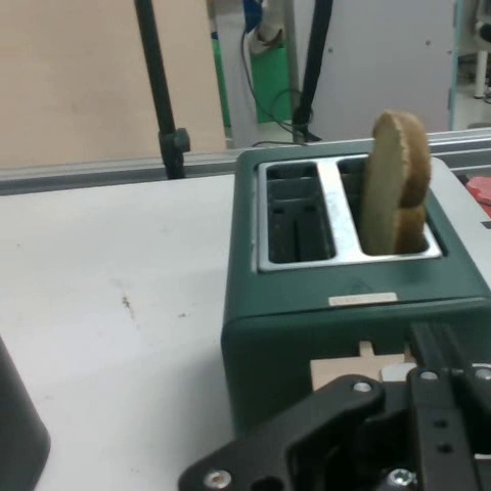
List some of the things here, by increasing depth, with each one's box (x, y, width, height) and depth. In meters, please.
1. bread slice: [359, 110, 72, 146], 0.322 m
2. black cylindrical object: [0, 339, 50, 152], 0.377 m
3. black cylindrical object: [135, 0, 41, 134], 0.818 m

